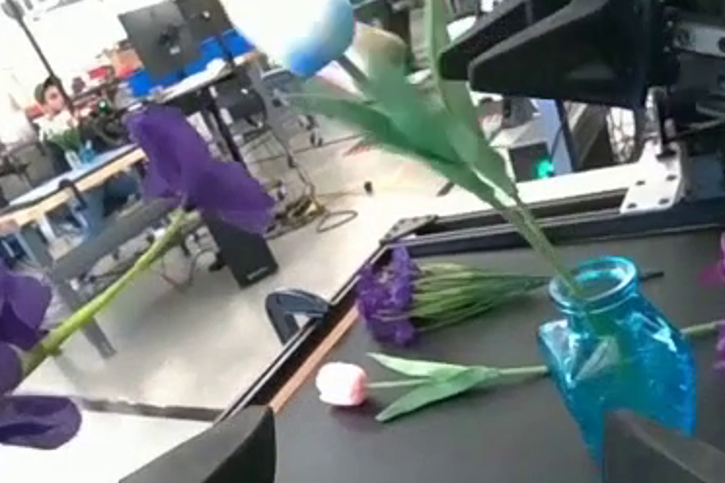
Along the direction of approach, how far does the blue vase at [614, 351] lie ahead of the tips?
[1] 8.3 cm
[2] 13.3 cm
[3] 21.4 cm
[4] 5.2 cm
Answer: 3
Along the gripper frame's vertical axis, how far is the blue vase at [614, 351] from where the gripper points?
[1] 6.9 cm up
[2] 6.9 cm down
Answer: 2
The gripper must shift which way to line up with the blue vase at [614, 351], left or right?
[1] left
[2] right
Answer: 2
